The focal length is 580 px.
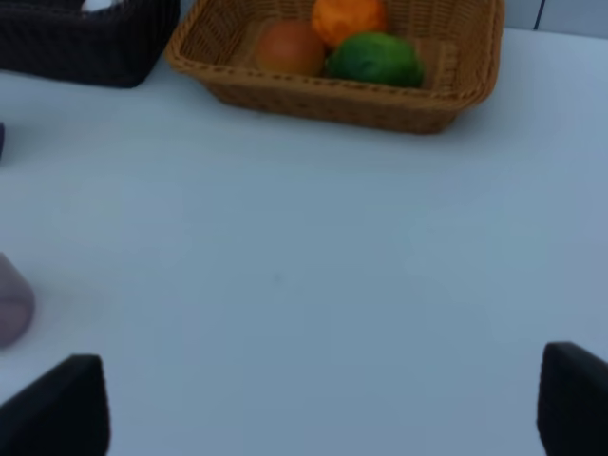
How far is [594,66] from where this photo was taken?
0.589 meters

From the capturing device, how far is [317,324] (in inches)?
16.97

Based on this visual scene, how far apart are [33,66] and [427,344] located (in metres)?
0.477

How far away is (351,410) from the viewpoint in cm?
39.1

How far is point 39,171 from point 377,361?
35.8 centimetres

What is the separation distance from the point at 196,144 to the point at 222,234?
0.113m

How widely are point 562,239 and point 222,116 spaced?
12.98 inches

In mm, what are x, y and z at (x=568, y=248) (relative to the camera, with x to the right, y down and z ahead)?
(207, 15, 460)

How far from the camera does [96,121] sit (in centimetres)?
58.0

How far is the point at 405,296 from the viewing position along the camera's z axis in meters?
0.441

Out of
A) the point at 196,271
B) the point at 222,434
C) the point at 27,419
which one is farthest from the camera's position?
the point at 196,271

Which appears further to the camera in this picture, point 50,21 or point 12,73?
point 12,73

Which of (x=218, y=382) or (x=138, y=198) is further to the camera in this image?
(x=138, y=198)

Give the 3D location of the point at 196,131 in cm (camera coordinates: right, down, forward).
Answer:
(-10.7, -9.6, 56.3)

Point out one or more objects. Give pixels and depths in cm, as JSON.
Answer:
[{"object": "tan basket", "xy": [332, 100], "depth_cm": 51.6}]

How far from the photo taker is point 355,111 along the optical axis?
1.730ft

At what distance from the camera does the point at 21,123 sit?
0.584 meters

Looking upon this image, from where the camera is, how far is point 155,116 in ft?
1.902
